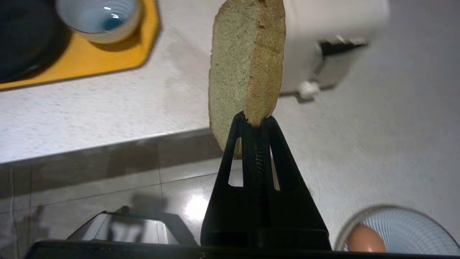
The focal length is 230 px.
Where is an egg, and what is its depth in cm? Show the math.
Position in the image: (365, 239)
Edge pixels: (348, 237), (381, 238)
Size in the image = √((381 − 348)² + (238 − 237)²) = 33 px
Actual size ≈ 3.9 cm
Depth = focal length × actual size / size in the image = 230 × 3.9 / 33 = 27.2 cm
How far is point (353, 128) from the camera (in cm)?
37.2
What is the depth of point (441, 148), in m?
0.36
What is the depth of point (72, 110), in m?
0.37
